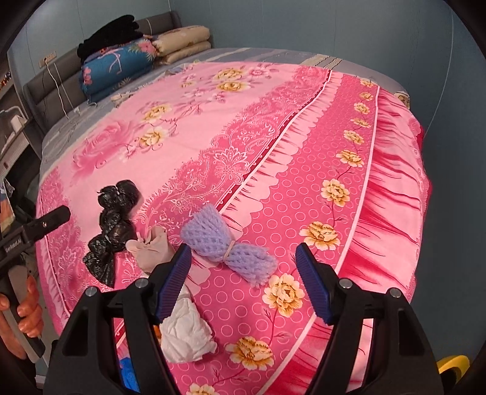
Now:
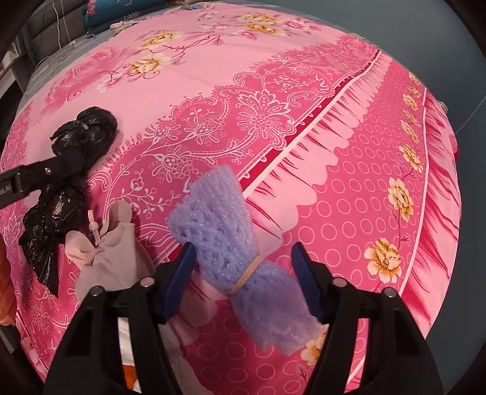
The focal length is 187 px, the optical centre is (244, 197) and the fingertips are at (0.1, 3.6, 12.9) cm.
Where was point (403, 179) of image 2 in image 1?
[339, 177]
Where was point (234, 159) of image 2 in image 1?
[214, 195]
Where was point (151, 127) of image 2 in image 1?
[165, 184]
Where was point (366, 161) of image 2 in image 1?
[302, 175]
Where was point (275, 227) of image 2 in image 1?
[238, 226]
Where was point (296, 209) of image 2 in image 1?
[250, 214]
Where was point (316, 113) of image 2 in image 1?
[264, 154]
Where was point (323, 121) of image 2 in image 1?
[269, 158]
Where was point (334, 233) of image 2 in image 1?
[275, 224]
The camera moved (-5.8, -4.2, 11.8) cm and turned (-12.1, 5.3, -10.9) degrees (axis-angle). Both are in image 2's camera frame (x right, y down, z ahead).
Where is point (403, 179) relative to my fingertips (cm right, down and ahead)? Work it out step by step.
In image 1: (339, 177)
Lens distortion: too large to triangulate
Depth ≈ 16.9 cm
Right of the camera ≈ 19.9 cm
Down from the camera ≈ -2.2 cm
From the fingertips = (right, down, depth) - fingertips = (19.9, -2.2, 16.9) - (0.1, 3.6, 12.9) = (19.8, -5.8, 4.0) cm
Between the fingers? no
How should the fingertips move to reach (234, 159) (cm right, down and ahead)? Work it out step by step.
In image 1: (214, 195)
Lens distortion: small
With the camera's turn undone = (214, 195) rotated by (12.1, -5.3, 10.9) degrees = (200, 147)
Shift in x = 200 - 234 = -34 px
Pixels from centre = 200 - 244 = -44 px
Depth = (focal length × move right - pixels from centre × move ahead) / shift = (187 × (-5.8) - (-44) × 11.8) / (-34) = (-1084.6 - (-519.2)) / (-34) = -565.4 / (-34) = 16.6 cm
Right of the camera = (x - centre x) × depth / focal length = (234 - 244) × 16.6 / 187 = -0.9 cm
Down from the camera = (y - centre y) × depth / focal length = (159 - 197) × 16.6 / 187 = -3.4 cm
From the fingertips = (right, down, depth) - fingertips = (-0.9, -3.4, 16.6) - (0.1, 3.6, 12.9) = (-1.0, -7.0, 3.7) cm
Between the fingers? no
